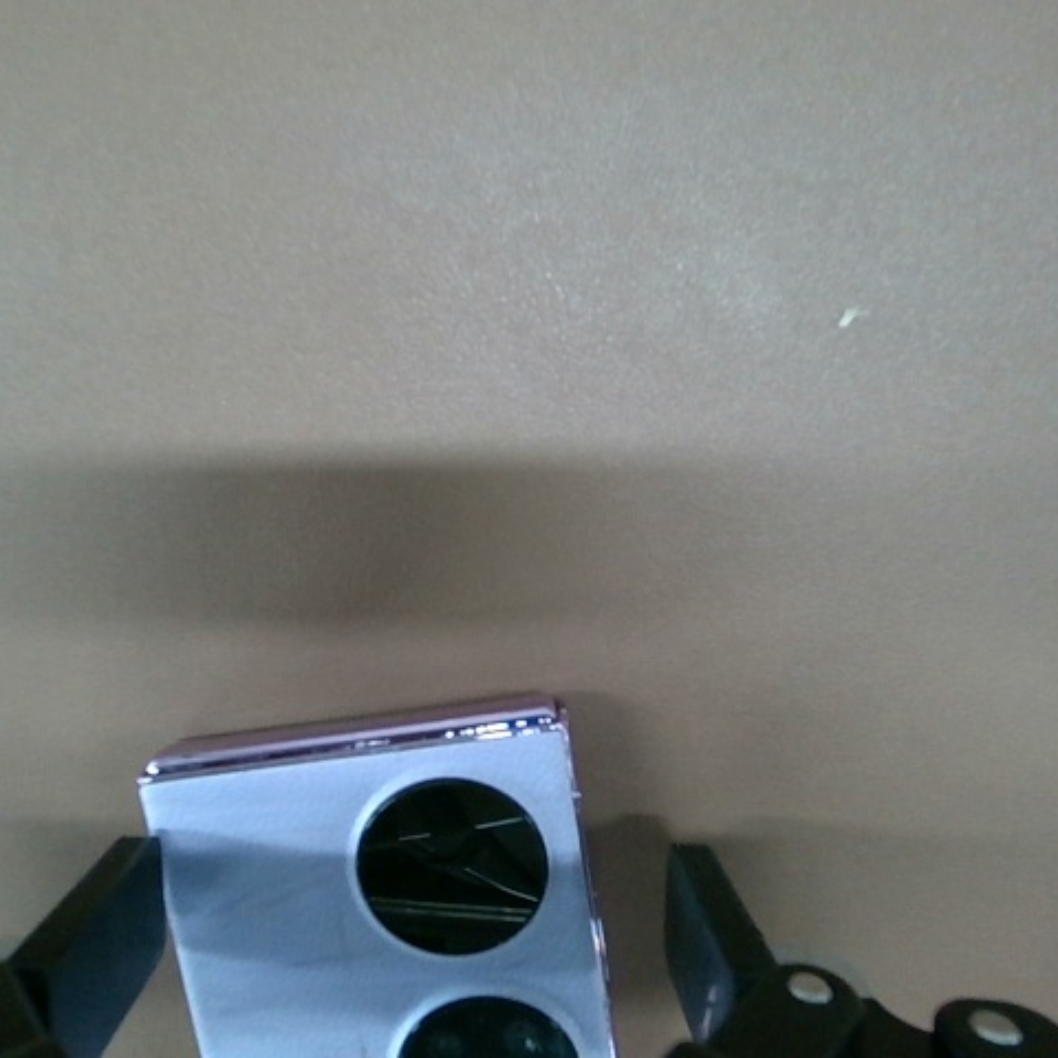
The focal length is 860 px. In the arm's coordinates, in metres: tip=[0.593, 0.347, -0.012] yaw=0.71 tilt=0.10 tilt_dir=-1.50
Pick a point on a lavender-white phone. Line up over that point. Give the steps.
Lavender-white phone: at (270, 884)
Where the gripper would land: (418, 861)
Gap right in the image ≈ -0.022 m
Gap up in the image ≈ 0.008 m (as if seen from straight overhead; perspective puts the point's pixel below the landing spot)
Image right, in the arm's axes = (cos(yaw), sin(yaw)) = (cos(0.71), sin(0.71)) = (0.758, 0.652)
Image up, in the arm's axes = (-sin(yaw), cos(yaw)) = (-0.652, 0.758)
Move = gap right × image right + gap up × image up = -0.022 × (0.758, 0.652) + 0.008 × (-0.652, 0.758) = (-0.022, -0.008) m
Target = tip + move = (0.593, 0.347) + (-0.022, -0.008) = (0.571, 0.339) m
Length of the move = √((-0.022)² + (-0.008)²) = 0.023 m
Already lined up (within 0.02 m)? 0.023 ≥ 0.02, so no
